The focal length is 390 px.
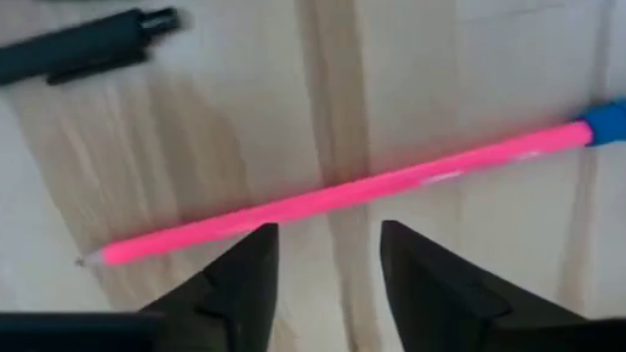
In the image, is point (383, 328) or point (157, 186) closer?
point (157, 186)

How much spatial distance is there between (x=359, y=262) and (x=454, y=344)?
2.77 inches

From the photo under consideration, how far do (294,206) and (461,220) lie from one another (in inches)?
2.26

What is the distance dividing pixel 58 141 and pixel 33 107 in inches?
0.46

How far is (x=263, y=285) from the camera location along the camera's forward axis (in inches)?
3.23

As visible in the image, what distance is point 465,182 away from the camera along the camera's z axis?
130 mm

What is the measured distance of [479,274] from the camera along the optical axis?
7.4 centimetres

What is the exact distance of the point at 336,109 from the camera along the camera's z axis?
0.12 m

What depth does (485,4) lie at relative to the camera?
11.0 cm

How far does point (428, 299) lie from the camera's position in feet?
0.25

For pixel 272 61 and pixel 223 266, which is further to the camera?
pixel 272 61

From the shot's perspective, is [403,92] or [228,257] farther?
[403,92]

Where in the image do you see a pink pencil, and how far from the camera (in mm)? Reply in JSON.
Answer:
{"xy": [329, 193], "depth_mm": 125}

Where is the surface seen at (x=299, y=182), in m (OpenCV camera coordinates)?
(-0.005, 0.002, 0.126)

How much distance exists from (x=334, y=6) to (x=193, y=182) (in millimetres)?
67

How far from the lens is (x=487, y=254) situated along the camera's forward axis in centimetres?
14.1

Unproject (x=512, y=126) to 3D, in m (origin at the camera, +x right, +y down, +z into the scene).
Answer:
(0.062, -0.015, 0.124)

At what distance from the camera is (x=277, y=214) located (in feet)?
0.41
